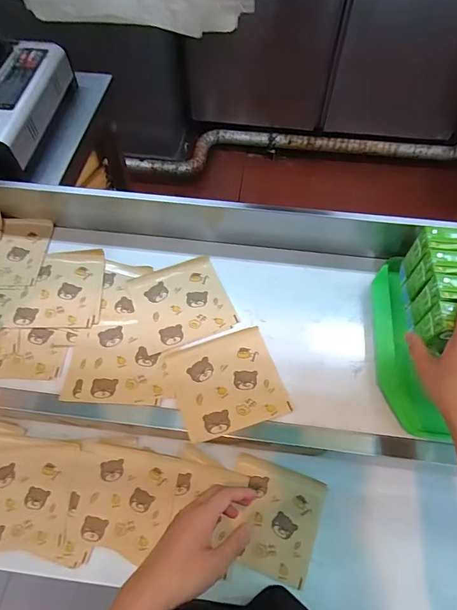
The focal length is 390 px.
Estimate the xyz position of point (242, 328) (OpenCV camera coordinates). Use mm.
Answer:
(22, 38, 614)

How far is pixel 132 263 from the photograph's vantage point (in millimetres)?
668

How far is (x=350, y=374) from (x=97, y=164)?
0.854 meters

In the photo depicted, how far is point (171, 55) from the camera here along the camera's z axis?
5.393 feet

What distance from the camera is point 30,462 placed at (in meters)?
0.628

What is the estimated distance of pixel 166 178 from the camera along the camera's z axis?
5.546 feet

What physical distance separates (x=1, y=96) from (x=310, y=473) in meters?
0.835

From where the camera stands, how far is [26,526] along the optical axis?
0.582 meters

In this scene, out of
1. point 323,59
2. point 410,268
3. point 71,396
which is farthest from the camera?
point 323,59

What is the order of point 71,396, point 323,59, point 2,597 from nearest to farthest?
point 71,396
point 2,597
point 323,59

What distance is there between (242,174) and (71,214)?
1.271 metres

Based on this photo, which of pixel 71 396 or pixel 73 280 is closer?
pixel 71 396

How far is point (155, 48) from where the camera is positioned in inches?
64.39

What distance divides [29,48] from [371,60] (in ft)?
4.418

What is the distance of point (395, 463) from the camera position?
0.609 m

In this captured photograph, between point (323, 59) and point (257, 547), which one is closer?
point (257, 547)

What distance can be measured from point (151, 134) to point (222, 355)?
155.1 centimetres

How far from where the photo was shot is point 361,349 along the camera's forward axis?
59.8 centimetres

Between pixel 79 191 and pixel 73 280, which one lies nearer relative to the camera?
pixel 73 280

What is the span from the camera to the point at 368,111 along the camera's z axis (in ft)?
5.673

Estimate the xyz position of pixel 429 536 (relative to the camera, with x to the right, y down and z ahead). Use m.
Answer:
(0.295, 0.340, 0.569)

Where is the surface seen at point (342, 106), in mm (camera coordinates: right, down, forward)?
(495, -858, 1712)

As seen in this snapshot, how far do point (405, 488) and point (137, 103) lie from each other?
70.53 inches
